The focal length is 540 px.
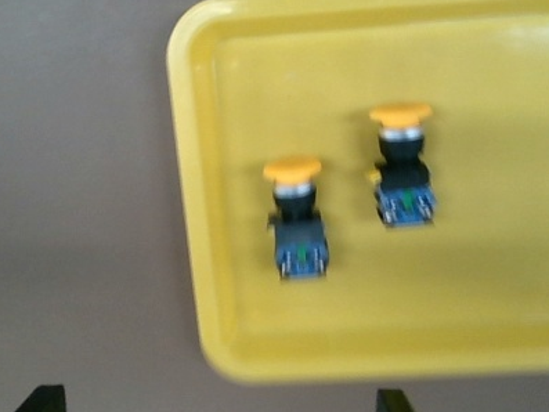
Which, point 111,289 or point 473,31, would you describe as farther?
point 111,289

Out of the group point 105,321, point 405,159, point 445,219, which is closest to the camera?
point 405,159

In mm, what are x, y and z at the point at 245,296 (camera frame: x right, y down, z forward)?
(-22, 68, 403)

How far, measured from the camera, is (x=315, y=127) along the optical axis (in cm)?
36.7

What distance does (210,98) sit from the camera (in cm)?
35.9

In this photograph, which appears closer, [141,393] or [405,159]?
[405,159]

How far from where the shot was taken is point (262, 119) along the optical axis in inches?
14.44

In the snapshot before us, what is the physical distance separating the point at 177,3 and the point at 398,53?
0.149 metres

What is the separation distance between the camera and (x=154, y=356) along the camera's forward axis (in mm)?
418

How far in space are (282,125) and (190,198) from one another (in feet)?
0.264

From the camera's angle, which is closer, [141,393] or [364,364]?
[364,364]

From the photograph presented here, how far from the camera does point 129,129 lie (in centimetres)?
37.2

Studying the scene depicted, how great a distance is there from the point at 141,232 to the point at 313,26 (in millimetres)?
188

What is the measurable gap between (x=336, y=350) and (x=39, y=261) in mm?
234

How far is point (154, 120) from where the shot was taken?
1.215 feet

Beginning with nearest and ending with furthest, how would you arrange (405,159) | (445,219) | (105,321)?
(405,159)
(445,219)
(105,321)

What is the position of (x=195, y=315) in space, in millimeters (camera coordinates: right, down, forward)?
(-60, 84, 408)

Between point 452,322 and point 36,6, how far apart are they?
0.371 m

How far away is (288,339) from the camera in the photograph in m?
0.406

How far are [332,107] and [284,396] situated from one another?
22.8 centimetres

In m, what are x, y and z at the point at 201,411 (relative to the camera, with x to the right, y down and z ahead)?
(-0.059, 0.166, 0.430)

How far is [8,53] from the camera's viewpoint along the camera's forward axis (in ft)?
1.185

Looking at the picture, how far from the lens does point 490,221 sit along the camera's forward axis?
1.252 feet
